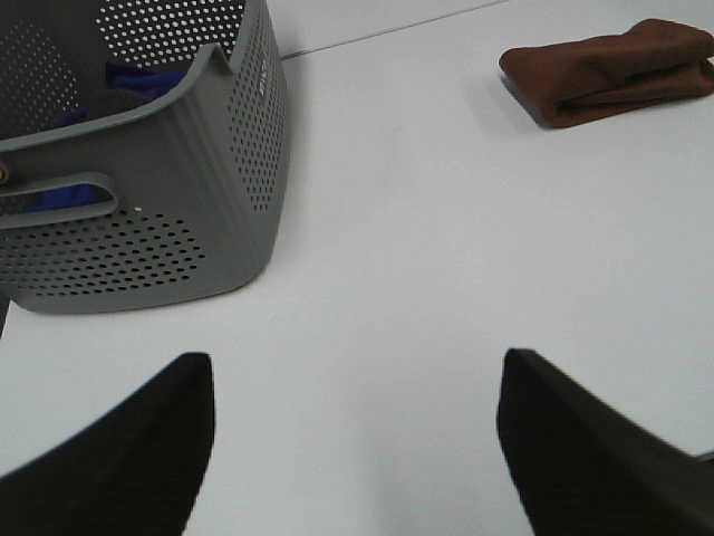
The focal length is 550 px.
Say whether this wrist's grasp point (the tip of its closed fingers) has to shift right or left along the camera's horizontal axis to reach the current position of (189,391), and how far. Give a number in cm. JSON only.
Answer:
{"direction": "left", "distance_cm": 3.1}

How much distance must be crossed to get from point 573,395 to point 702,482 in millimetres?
26

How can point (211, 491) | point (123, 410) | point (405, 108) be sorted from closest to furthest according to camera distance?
point (123, 410) → point (211, 491) → point (405, 108)

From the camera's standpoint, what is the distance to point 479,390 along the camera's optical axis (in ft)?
1.25

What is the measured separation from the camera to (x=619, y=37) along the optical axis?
1.796 ft

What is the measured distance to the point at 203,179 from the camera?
1.208ft

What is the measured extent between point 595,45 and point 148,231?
1.430ft

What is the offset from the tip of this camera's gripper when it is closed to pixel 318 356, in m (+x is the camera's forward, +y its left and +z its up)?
(0.295, 0.028, -0.054)

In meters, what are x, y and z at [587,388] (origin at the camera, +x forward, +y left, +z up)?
(0.370, -0.155, -0.096)

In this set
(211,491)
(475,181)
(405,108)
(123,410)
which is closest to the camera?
(123,410)

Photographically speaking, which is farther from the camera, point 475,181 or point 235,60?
point 475,181

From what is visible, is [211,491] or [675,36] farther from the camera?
[675,36]

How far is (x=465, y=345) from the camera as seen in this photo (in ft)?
1.32

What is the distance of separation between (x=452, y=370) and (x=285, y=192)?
24.0 centimetres

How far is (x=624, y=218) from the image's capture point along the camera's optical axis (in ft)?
1.49

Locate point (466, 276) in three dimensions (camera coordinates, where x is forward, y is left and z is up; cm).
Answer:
(44.3, -9.0, -2.6)

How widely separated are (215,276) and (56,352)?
14.9 cm

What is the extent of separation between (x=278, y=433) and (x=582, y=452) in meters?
0.33

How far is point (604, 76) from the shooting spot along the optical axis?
513 mm

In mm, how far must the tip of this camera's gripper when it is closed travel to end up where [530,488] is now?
40

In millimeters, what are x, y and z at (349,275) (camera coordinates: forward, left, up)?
(462, 4, -27)

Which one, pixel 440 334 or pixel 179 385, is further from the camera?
pixel 440 334

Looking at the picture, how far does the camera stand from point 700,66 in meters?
0.53

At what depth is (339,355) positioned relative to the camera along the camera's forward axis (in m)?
0.41

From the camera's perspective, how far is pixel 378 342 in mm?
417

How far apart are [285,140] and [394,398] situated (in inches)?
10.91

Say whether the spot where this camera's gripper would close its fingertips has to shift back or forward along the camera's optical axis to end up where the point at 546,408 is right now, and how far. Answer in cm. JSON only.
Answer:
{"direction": "back", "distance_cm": 2.4}
